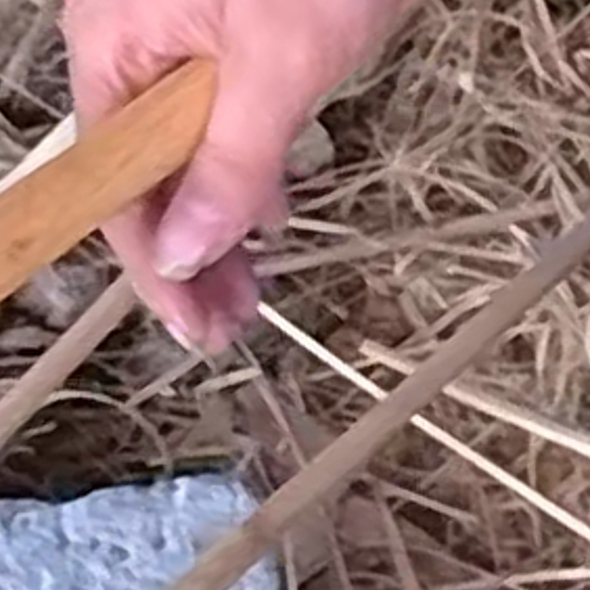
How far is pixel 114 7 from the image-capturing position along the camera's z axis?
1.050ft

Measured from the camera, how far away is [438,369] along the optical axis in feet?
1.456

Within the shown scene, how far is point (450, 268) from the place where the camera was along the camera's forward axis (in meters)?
0.534

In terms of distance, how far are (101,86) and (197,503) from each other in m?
0.170

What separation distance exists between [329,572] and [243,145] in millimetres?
240

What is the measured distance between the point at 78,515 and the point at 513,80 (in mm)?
261

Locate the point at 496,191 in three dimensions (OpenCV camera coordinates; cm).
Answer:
(8.1, -4.2, 55.7)

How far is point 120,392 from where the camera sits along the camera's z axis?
1.680ft

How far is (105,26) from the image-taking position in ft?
1.055

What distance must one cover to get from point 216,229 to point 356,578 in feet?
0.738

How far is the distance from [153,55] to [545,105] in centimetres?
28.2

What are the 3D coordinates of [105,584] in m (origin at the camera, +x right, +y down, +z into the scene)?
(-0.060, 0.092, 0.434)

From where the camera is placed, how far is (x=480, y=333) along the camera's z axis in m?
0.447

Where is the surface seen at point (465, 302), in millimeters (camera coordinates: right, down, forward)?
(67, 3, 542)

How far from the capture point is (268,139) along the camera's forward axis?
0.316 meters

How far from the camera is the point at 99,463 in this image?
506 mm

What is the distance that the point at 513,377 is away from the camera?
0.525 m
